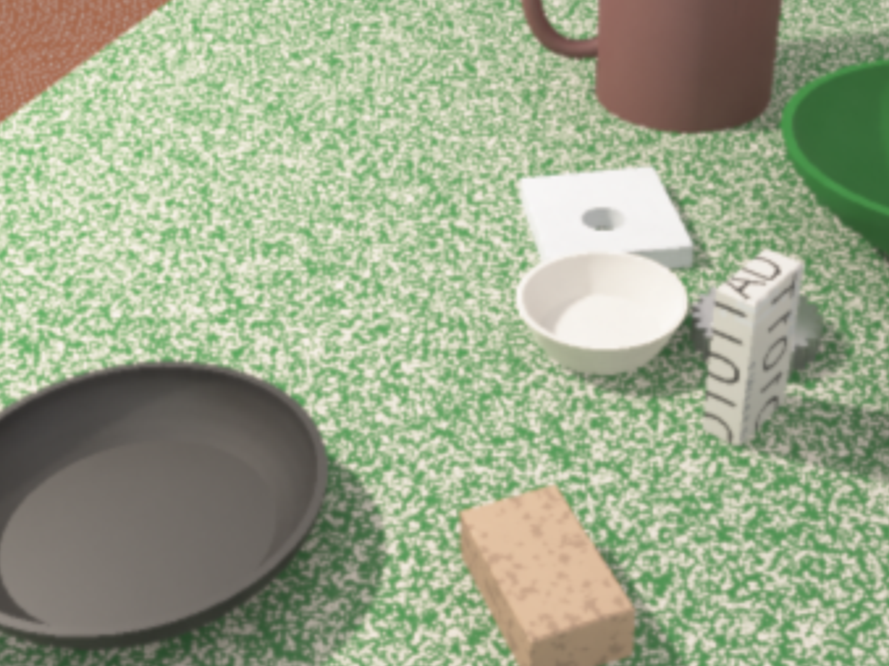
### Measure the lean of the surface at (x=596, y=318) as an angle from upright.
90°

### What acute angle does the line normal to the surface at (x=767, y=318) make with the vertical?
89°

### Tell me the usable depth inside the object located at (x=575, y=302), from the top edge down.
0.015 metres

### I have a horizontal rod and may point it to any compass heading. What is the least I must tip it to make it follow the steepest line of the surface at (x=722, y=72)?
90°

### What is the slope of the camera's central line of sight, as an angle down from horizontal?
36°

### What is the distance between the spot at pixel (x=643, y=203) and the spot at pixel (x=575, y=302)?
0.069 metres

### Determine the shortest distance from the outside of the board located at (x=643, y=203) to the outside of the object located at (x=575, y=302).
0.011 metres

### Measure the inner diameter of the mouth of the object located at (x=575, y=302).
0.059 metres

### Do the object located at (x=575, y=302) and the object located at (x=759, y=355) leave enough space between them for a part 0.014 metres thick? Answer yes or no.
yes

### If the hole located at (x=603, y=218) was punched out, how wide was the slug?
0.019 metres

